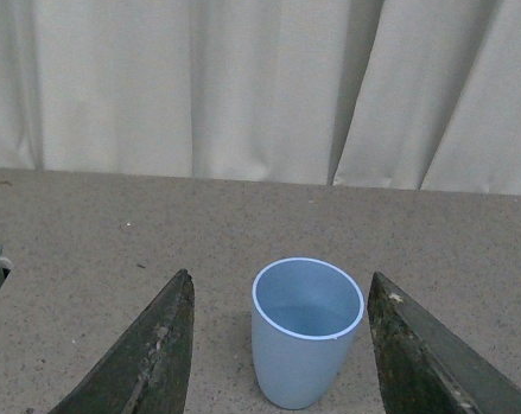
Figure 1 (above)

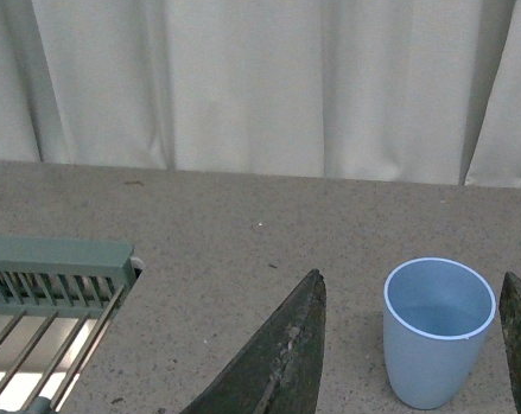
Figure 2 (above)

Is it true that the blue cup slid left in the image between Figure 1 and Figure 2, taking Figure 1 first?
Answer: no
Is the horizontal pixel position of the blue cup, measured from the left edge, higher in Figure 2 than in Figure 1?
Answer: yes
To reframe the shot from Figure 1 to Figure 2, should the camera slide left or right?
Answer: left
